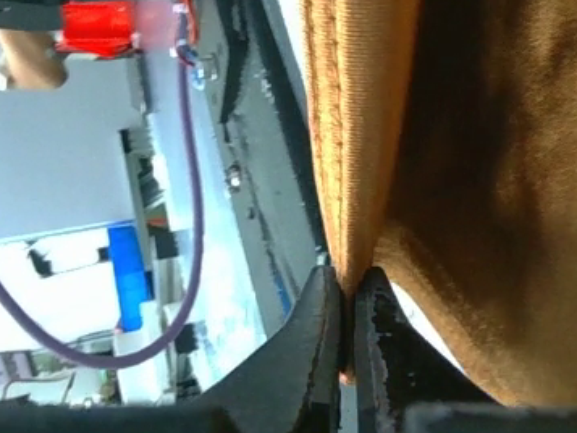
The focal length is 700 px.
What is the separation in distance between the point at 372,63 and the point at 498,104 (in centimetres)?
2.6

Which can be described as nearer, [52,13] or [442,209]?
[442,209]

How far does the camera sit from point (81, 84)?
2.398 metres

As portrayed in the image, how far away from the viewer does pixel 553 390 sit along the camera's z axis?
0.129 metres

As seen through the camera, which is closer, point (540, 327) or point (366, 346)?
point (366, 346)

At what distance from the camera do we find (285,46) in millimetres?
279

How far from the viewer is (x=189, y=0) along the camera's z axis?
0.358 m

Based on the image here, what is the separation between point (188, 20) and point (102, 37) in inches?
20.39

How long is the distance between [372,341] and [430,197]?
0.055m

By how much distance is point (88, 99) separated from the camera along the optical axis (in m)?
2.393

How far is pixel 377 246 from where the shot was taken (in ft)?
0.488

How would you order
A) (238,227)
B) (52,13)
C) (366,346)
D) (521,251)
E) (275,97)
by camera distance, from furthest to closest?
(238,227), (52,13), (275,97), (521,251), (366,346)

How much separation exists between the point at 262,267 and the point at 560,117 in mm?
232

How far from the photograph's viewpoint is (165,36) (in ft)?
1.921

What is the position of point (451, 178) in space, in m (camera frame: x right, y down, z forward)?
(0.034, -0.008, 0.142)

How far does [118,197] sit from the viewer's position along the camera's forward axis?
2323 millimetres

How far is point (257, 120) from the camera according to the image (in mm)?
307

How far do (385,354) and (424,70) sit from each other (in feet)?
0.231

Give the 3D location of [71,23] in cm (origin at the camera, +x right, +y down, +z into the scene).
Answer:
(-24.8, -22.4, 82.6)

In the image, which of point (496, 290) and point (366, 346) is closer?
point (366, 346)

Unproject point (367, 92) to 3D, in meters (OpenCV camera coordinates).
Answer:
(0.014, -0.021, 0.120)

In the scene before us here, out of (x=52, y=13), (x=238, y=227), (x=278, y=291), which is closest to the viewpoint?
(x=278, y=291)

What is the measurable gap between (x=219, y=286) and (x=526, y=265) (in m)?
0.407
